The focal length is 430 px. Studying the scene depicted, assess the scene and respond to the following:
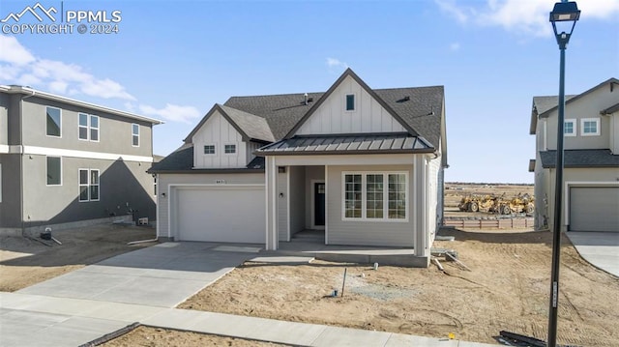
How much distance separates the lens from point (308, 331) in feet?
25.8

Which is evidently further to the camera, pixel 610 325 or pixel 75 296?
pixel 75 296

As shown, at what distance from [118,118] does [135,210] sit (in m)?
5.23

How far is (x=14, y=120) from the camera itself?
698 inches

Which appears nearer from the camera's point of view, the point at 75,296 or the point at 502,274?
the point at 75,296

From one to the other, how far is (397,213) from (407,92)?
773cm

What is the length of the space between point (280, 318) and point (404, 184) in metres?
7.55

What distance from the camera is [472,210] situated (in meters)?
45.9

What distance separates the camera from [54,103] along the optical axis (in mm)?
19328

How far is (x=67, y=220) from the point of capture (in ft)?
65.7

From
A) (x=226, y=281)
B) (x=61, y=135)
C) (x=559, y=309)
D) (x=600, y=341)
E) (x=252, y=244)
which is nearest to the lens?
(x=600, y=341)

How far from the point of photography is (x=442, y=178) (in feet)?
80.8

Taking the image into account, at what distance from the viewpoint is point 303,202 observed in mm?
17516

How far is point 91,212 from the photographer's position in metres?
21.5

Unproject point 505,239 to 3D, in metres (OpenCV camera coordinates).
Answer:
(8.45, 2.84, 18.66)

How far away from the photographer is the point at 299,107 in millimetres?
20438

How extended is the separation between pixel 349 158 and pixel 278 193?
3.12 meters

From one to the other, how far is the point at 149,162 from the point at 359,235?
53.7ft

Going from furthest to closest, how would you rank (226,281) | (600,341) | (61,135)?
(61,135) > (226,281) > (600,341)

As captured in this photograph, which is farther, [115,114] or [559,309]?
[115,114]

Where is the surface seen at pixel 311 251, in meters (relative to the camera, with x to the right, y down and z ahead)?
(0.08, 2.54, 14.05)

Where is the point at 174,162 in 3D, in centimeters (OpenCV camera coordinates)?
(-551, -43, 1767)

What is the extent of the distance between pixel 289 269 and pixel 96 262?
6.13 m
